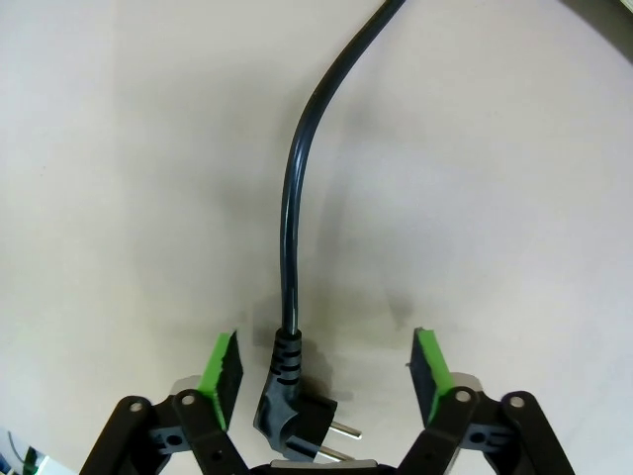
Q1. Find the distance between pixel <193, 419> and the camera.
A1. That's 8.6 centimetres.

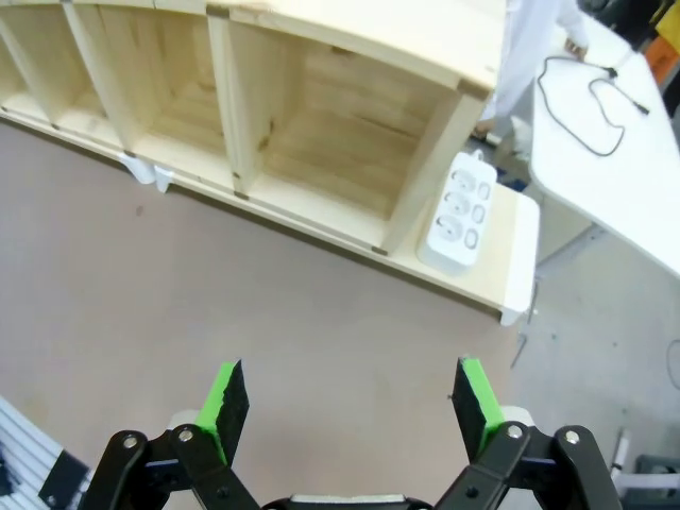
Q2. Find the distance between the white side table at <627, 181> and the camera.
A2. That's 73.8 centimetres.

